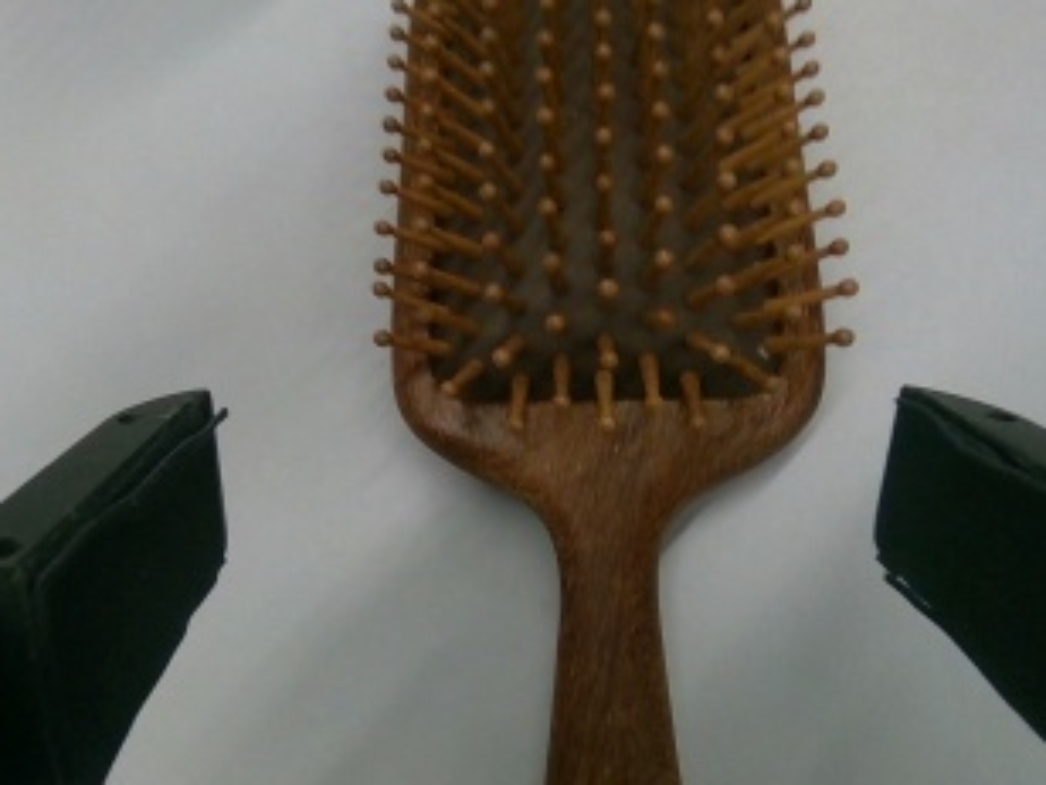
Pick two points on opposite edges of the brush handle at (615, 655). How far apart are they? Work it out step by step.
Physical span: about 1.8 cm
Edges: (558, 655), (663, 655)
Span in the image = 663 - 558 = 105 px
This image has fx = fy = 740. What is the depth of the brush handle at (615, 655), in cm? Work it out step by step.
Distance = focal length * physical span / span in the image = 740 * 1.8 / 105 = 12.7 cm
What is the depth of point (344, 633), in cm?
14.5
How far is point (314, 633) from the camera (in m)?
0.146
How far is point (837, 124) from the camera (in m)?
0.165
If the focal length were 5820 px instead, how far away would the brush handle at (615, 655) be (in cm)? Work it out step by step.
Distance = focal length * physical span / span in the image = 5820 * 1.8 / 105 = 99.8 cm
